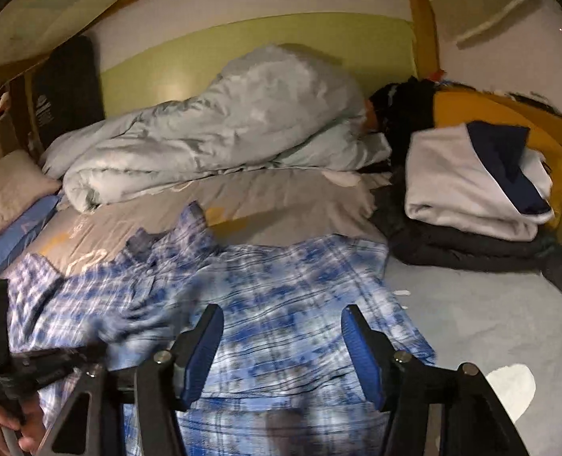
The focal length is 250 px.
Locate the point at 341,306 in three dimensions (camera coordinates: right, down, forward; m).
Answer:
(0.063, 0.081, 0.239)

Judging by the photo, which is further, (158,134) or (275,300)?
(158,134)

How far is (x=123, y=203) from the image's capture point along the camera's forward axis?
652mm

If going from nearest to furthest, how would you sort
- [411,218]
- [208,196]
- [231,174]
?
[411,218], [208,196], [231,174]

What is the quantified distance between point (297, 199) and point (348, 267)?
250mm

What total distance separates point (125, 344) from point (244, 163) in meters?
0.521

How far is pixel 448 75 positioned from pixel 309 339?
1.136m

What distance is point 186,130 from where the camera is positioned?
0.669 meters

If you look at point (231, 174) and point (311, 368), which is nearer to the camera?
point (311, 368)

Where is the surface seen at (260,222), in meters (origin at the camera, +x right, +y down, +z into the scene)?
(-0.037, -0.010, 0.443)

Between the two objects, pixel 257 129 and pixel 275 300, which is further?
pixel 257 129

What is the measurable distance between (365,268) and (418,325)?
3.50 inches

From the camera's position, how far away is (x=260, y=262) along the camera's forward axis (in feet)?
1.102

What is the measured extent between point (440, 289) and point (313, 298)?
0.520 ft

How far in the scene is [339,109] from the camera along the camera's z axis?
567 millimetres

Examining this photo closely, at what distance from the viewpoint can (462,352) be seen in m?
0.169

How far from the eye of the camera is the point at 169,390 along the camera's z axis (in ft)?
0.201

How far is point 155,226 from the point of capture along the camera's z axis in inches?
19.64

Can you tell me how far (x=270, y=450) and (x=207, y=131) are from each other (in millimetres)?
723

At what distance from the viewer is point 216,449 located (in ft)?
0.415

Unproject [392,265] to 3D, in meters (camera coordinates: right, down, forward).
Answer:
(0.146, 0.047, 0.293)

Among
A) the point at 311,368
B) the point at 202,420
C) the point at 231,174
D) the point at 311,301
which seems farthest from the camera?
the point at 231,174

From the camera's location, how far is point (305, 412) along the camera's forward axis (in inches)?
5.45
